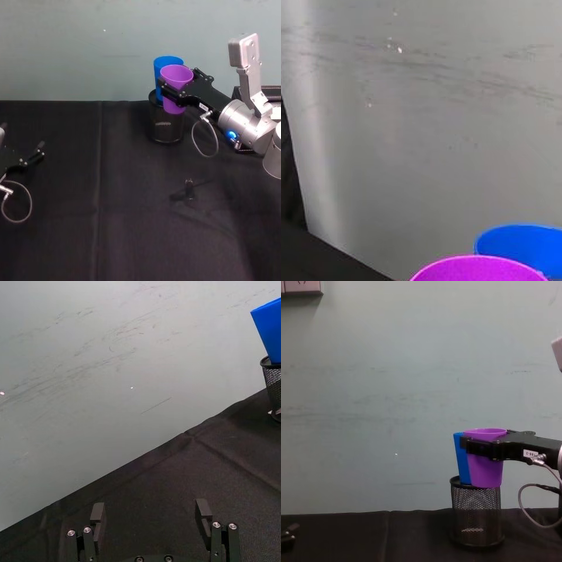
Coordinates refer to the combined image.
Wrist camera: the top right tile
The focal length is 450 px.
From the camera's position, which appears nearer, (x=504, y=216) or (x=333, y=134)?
(x=504, y=216)

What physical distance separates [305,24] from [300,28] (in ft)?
0.059

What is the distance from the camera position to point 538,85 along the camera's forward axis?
61.3 cm

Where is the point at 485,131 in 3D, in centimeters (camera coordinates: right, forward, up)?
(10.1, 69.4, 1.4)

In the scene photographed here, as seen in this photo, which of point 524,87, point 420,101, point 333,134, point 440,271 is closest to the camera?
point 440,271

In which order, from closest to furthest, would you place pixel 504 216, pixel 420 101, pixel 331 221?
pixel 504 216, pixel 420 101, pixel 331 221

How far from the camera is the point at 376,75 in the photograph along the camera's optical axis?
2.701 ft

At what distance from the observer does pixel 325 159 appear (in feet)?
3.330

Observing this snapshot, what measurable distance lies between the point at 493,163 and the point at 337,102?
37.7 centimetres

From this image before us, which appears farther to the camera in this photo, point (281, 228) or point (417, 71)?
point (417, 71)

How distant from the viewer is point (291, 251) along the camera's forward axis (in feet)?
1.724

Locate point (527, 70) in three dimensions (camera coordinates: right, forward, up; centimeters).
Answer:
(14.8, 61.7, 9.8)

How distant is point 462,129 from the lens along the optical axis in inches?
28.51

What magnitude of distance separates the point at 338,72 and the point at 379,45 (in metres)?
0.135

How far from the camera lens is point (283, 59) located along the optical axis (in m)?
0.988

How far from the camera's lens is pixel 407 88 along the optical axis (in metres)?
0.780

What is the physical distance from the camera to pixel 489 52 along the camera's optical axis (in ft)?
2.137

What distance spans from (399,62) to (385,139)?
15.8cm

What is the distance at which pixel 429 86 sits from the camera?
2.445 ft

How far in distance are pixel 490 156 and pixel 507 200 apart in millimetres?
76

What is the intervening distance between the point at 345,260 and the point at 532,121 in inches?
12.70

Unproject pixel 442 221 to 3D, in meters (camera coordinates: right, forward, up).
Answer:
(0.040, 0.820, -0.151)

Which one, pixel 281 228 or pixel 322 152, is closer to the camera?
pixel 281 228
